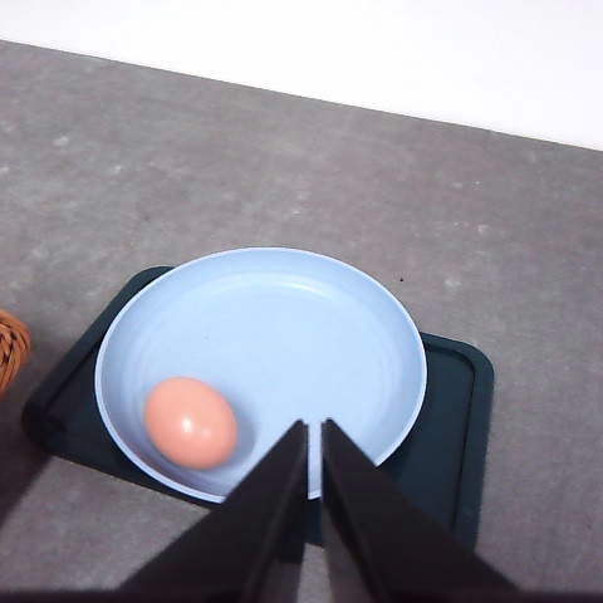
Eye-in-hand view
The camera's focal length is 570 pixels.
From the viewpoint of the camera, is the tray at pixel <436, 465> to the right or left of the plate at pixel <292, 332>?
Right
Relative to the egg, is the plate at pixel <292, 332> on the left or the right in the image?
Right
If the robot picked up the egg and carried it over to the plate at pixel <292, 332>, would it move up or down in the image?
Up
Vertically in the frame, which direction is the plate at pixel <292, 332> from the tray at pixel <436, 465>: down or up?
Up
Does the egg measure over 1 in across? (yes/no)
Yes
